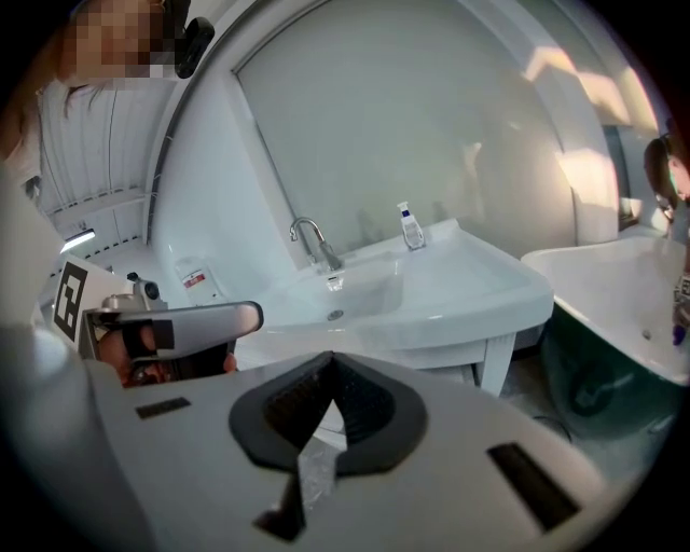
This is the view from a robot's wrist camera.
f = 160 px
The depth of point 378,257 is 0.595 metres.
From the lens, point 250,218 is about 0.835 metres away.
Point 378,257 lies at a distance from point 254,328 of about 0.536 metres.
Between point 250,218 and point 311,214, the distance is 0.352 metres.
Straight-line distance, point 228,154 to point 253,377: 1.193 metres.
Comparing how far point 311,214 and point 254,328 are from the camera, the nearer is point 254,328.
For point 253,377 versus point 321,293, closer to the camera is point 253,377.
Point 228,154 has a depth from the camera of 0.726 metres.
